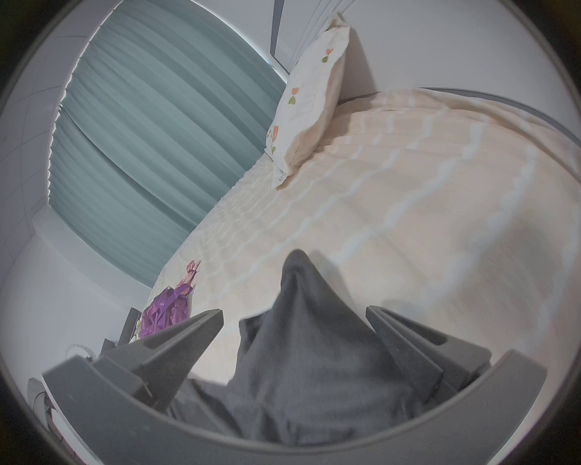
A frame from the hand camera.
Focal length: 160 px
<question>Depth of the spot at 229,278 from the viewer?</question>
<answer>roughly 0.272 m</answer>
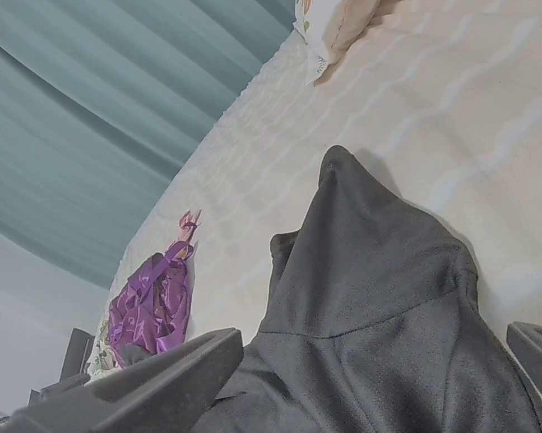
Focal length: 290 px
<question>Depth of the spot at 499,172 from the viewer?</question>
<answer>roughly 0.127 m</answer>
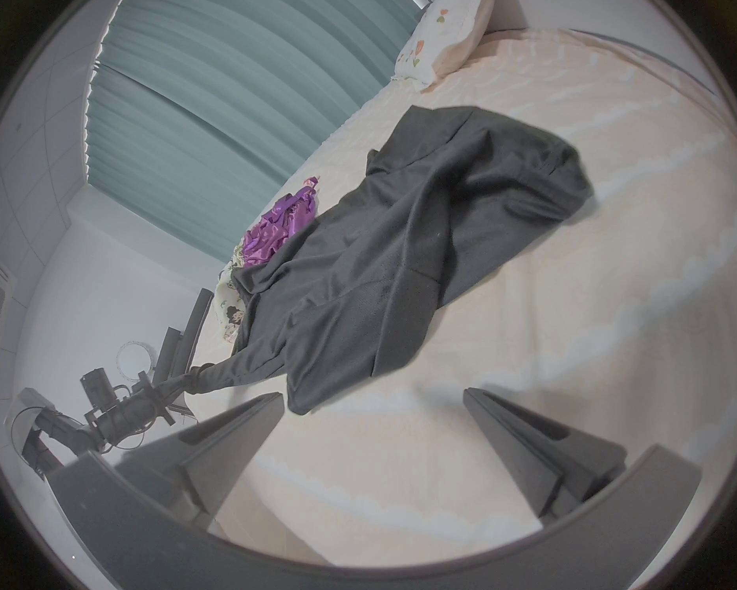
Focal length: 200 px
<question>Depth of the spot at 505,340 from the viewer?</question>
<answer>roughly 0.096 m</answer>
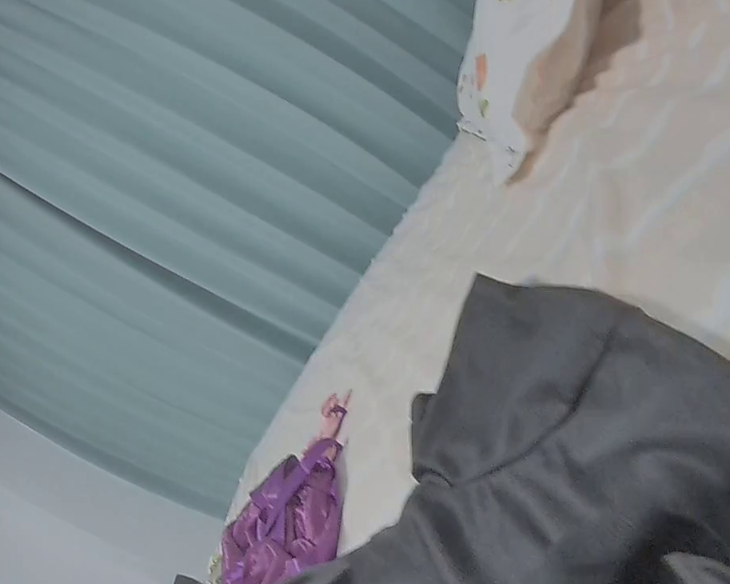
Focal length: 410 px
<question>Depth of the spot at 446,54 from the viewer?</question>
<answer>roughly 1.286 m</answer>
